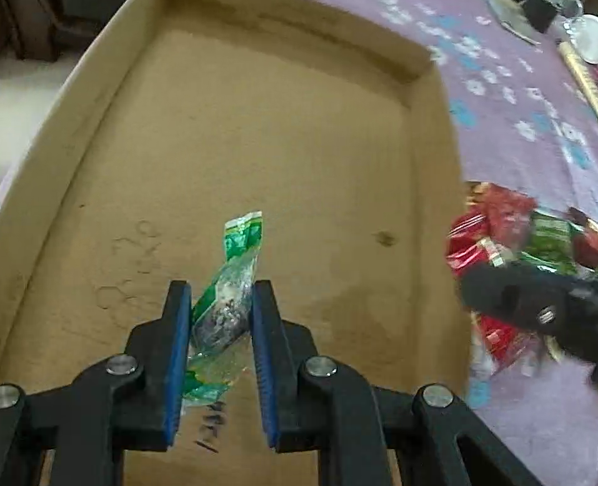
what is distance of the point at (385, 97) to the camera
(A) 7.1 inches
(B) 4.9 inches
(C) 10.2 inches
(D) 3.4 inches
(C) 10.2 inches
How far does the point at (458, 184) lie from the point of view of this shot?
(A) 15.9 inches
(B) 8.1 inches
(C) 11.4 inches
(B) 8.1 inches
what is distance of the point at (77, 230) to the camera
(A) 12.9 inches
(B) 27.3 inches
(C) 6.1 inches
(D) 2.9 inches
(C) 6.1 inches
